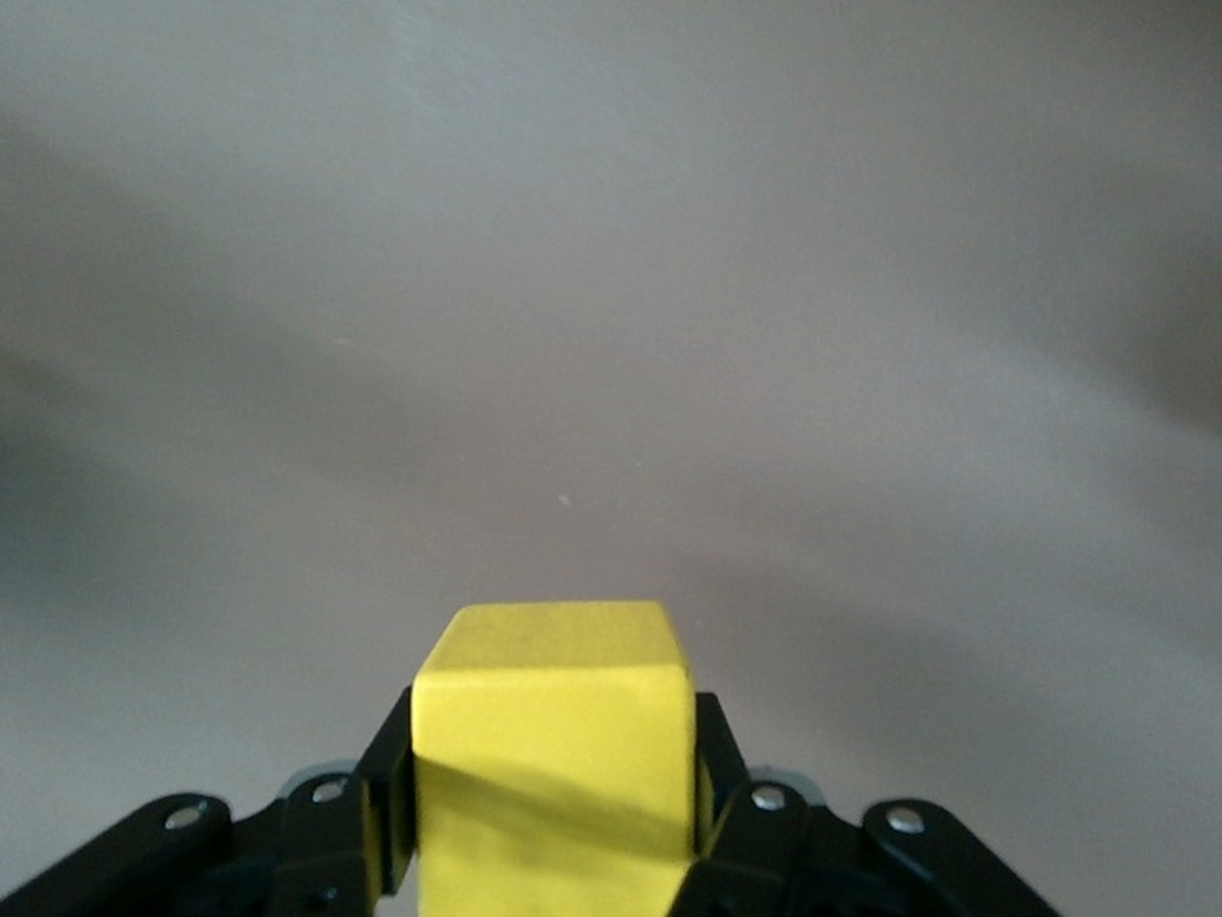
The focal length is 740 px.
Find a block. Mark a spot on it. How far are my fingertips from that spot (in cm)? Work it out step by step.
Where the fingertips would meet: at (567, 730), depth ≈ 16.4 cm
Block: at (554, 711), depth ≈ 13.1 cm
Ahead = object depth − fingertip depth = 13.1 − 16.4 = -3.3 cm
Right of the fingertips ≈ 0.0 cm
Down from the fingertips ≈ -1.5 cm
Total distance = √(ahead² + right² + down²) = √((-3.3)² + 0.0² + (-1.5)²) = 3.6 cm
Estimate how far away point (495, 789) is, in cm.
13.0
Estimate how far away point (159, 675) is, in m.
0.472
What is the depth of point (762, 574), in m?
0.402
